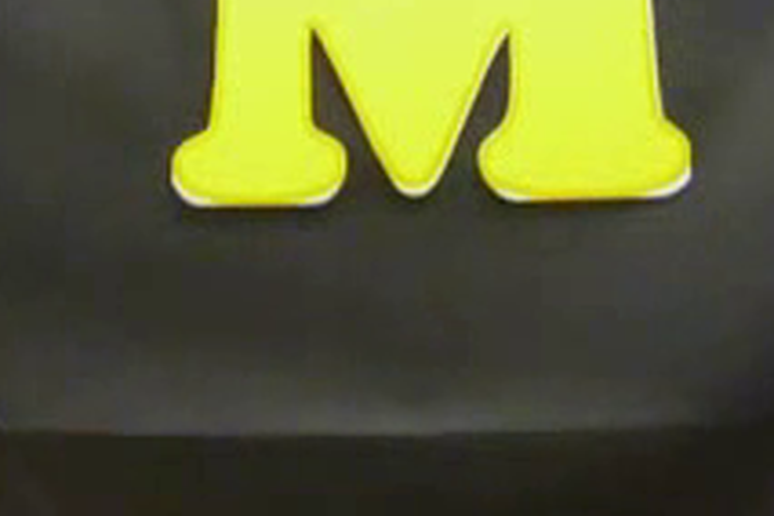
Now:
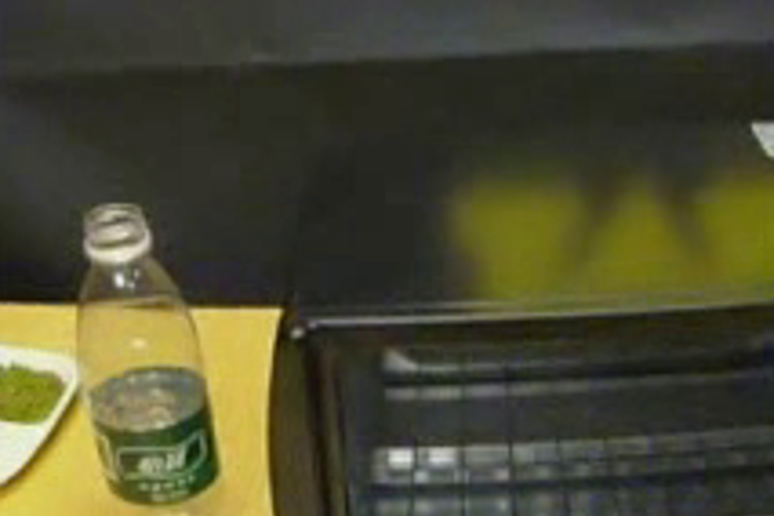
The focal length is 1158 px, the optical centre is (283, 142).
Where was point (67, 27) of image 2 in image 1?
out of view
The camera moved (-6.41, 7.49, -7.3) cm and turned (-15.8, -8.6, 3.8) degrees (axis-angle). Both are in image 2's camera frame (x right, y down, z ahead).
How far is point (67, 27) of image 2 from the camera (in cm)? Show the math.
In image 1: out of view, so can't triangulate
Depth by eye ≈ 84.2 cm
